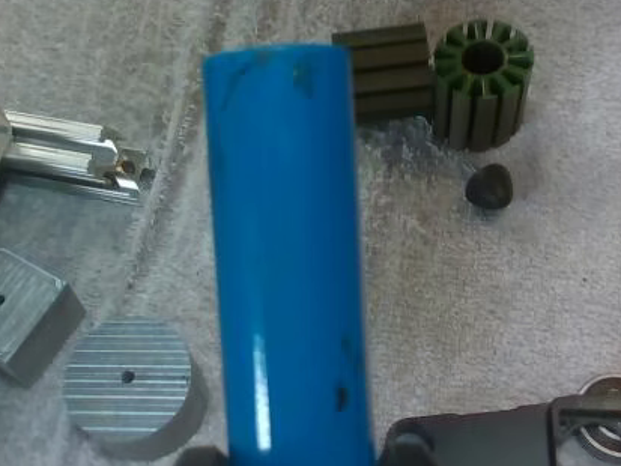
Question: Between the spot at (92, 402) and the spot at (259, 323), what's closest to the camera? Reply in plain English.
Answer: The spot at (259, 323) is closer.

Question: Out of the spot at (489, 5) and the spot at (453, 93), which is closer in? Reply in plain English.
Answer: The spot at (453, 93) is closer.

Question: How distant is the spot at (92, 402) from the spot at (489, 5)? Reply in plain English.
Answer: 25.8 centimetres or so.

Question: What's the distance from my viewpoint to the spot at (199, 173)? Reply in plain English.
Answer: Roughly 40.9 centimetres from the viewpoint.

